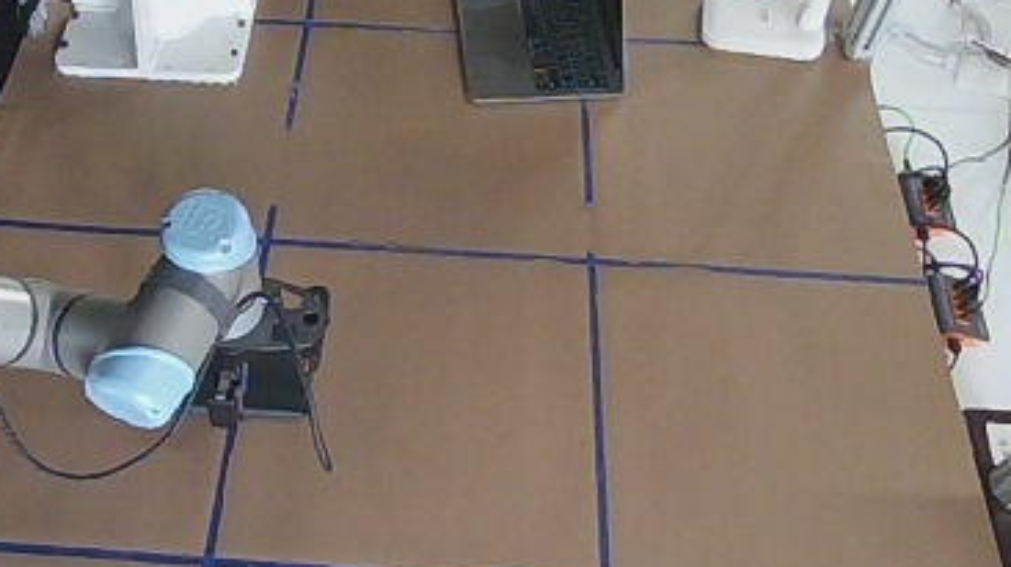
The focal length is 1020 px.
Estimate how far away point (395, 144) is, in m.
1.35
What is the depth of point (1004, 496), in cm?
108.2
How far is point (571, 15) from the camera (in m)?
1.48
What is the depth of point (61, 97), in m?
1.40
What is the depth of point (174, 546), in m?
1.03
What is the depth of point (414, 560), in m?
1.02
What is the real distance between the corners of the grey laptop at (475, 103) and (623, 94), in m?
0.20
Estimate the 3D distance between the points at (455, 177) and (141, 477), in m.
0.54
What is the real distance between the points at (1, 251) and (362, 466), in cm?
52.8
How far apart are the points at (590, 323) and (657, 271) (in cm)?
11.4
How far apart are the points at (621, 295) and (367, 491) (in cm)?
38.7
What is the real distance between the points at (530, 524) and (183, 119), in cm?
70.9
